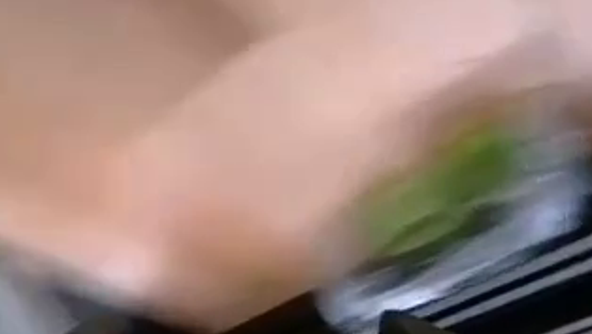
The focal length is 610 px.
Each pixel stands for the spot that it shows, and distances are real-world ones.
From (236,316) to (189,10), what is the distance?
4.90 inches

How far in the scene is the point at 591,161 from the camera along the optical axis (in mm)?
164

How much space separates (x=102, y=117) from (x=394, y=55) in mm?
60

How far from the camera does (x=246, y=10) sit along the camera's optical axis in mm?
112

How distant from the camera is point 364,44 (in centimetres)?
12.4

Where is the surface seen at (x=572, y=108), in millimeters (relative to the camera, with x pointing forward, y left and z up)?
(152, -62, 13)

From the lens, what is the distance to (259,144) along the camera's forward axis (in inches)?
5.56

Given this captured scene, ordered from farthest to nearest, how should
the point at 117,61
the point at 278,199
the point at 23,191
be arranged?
the point at 278,199
the point at 23,191
the point at 117,61

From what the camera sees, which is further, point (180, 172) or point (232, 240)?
point (232, 240)

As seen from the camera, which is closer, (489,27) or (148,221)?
(489,27)

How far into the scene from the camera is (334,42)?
0.12 meters

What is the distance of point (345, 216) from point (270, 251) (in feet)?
0.08

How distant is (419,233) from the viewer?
0.537ft

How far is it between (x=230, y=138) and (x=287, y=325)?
0.284ft

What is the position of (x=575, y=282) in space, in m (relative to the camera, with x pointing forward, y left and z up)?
(0.186, -0.079, -0.033)

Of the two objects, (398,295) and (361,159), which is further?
(398,295)

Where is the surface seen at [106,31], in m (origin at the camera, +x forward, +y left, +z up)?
(0.109, 0.034, 0.025)

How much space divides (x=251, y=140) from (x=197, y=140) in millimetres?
12

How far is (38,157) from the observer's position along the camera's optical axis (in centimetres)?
13.0

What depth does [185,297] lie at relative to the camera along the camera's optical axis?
192mm

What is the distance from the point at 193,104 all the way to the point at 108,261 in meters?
0.06

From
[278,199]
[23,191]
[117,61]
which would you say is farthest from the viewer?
[278,199]

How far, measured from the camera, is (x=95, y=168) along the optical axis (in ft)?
0.45
